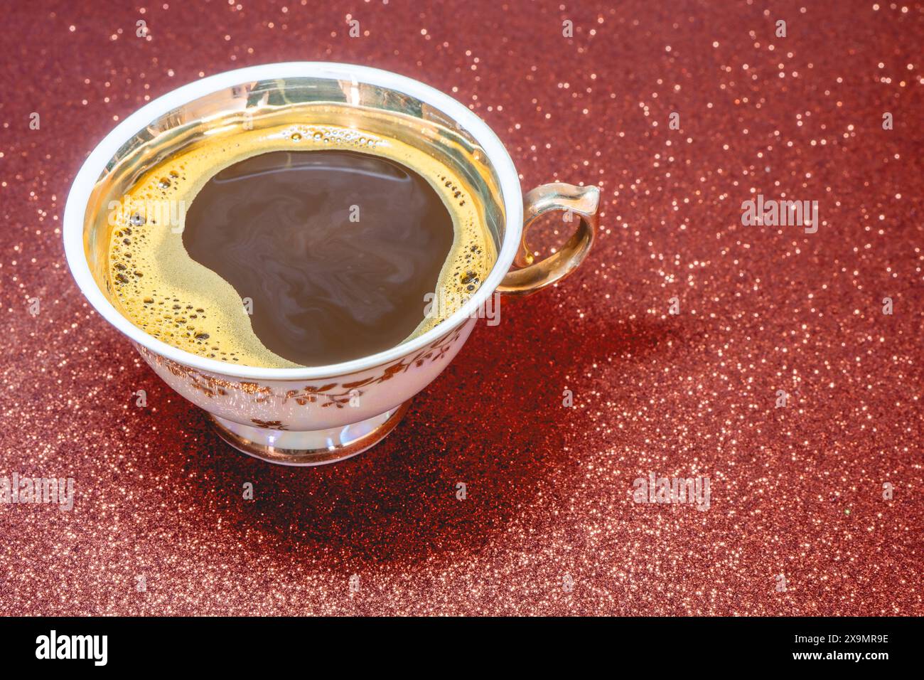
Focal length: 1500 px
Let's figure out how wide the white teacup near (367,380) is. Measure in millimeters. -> 83
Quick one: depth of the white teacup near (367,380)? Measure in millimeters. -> 289
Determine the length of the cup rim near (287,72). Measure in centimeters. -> 9.4
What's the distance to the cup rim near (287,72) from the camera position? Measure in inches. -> 13.0
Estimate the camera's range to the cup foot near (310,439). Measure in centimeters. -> 32.5
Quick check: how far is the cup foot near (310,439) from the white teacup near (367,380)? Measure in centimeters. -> 4.1
